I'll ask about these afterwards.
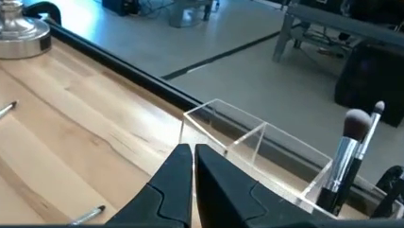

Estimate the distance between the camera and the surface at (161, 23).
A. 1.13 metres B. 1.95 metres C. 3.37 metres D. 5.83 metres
C.
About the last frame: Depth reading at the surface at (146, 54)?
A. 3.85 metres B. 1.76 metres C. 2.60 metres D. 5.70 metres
C.
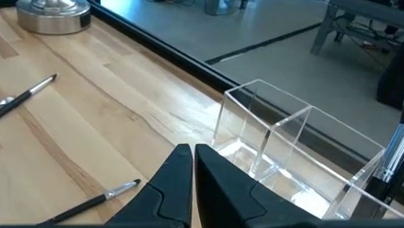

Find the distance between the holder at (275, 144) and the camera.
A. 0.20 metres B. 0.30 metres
B.
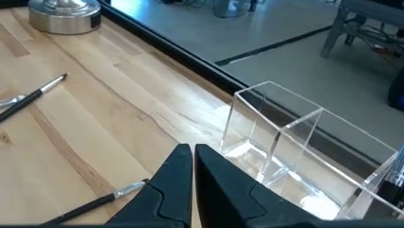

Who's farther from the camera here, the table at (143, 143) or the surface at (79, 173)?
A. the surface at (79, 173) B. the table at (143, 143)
B.
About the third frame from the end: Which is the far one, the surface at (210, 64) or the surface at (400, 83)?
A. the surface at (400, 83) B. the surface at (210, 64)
B.
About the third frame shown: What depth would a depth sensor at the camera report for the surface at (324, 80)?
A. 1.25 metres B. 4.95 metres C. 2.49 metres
C.
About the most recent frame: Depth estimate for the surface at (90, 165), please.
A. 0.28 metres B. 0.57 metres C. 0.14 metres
A.
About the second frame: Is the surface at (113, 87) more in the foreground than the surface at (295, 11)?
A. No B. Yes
B.
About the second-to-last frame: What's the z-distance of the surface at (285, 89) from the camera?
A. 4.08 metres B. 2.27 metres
B.
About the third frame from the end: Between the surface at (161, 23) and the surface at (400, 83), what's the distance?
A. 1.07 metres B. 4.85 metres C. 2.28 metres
C.
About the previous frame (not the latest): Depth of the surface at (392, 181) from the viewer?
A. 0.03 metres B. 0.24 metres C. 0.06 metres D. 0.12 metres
B.
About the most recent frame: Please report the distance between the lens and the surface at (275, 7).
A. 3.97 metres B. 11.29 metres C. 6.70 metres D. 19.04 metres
A.
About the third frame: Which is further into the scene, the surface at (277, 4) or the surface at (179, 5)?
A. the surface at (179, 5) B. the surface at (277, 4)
B.
